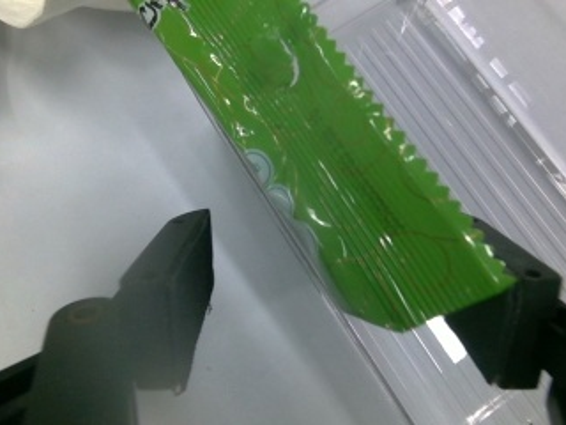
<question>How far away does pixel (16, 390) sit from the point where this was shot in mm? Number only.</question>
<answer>62</answer>
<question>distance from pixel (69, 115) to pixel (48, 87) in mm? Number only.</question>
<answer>25</answer>
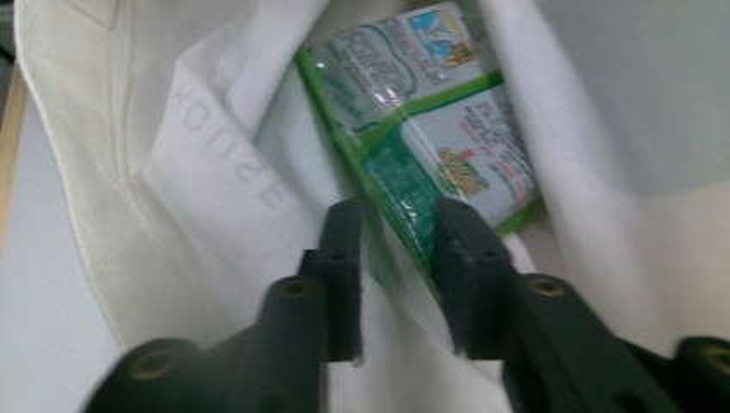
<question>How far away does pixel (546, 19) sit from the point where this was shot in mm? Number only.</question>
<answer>141</answer>
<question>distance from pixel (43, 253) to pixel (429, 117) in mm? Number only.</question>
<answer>161</answer>
